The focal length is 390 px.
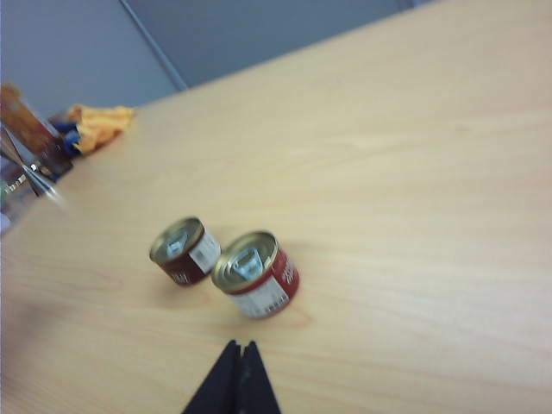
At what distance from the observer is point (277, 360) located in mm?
248

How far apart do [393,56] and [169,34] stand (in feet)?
6.178

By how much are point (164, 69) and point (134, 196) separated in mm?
1910

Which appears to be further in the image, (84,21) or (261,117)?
(84,21)

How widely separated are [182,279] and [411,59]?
0.382m

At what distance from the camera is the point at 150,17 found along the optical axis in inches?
82.53

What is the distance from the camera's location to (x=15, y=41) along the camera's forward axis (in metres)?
1.722

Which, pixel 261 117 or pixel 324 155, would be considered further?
pixel 261 117

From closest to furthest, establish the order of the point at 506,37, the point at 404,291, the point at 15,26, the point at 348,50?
the point at 404,291, the point at 506,37, the point at 348,50, the point at 15,26

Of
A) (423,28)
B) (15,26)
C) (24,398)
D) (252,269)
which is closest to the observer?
(252,269)

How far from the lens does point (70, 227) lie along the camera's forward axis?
0.635 metres

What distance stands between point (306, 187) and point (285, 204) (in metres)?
0.028

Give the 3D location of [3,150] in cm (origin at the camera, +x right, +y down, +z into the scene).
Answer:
(-62.6, -12.5, 88.8)

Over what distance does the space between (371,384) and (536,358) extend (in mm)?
79

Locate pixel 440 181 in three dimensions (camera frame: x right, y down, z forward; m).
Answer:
(0.122, -0.019, 0.302)

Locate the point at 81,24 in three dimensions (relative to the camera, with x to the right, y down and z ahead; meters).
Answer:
(-0.989, -0.899, 1.952)

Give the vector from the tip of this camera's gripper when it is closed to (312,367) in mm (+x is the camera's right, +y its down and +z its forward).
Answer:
(28, 59, 137)

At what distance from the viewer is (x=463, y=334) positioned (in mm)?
206

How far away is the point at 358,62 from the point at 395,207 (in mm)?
341

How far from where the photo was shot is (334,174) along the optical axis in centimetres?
38.0

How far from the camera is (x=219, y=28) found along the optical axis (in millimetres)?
1980

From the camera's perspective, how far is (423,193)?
30.1cm

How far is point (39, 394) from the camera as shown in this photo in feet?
1.113

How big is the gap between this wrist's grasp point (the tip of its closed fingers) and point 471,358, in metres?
0.148

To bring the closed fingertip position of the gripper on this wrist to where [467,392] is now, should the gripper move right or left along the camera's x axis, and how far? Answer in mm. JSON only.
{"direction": "right", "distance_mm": 96}

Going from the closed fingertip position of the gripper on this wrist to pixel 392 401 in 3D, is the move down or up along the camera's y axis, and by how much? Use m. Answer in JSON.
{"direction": "down", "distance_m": 0.061}

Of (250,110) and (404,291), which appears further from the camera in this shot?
(250,110)
